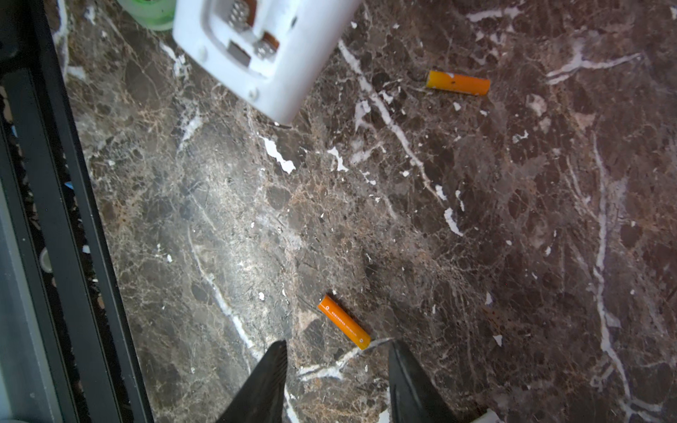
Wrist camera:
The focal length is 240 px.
From where the picture was taken, the remote @ 263,48 is about 7.9 cm away.
Seen from the camera, point 298,17 lies at a depth of 6.9 cm.
As far as I can tell, point 212,138 is 17.5 cm from the camera.
The vector from point 212,138 to the remote @ 263,48 has a length of 11.6 cm.
As far as I can tell, point 83,87 is 17.5 cm from the camera.
